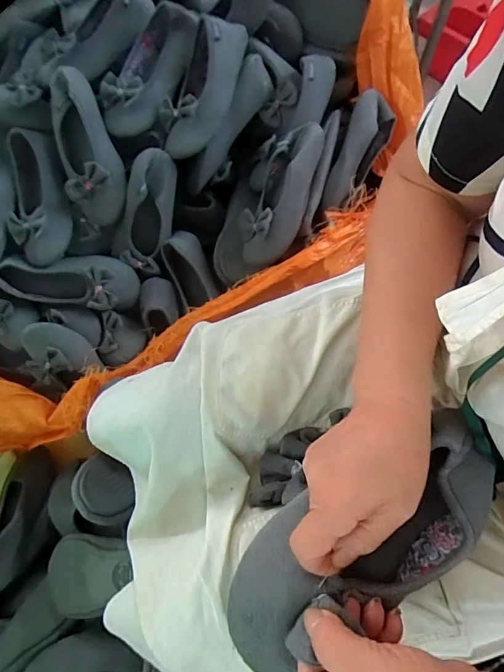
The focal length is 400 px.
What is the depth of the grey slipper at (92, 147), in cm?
66.0
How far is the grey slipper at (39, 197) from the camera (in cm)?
68.3
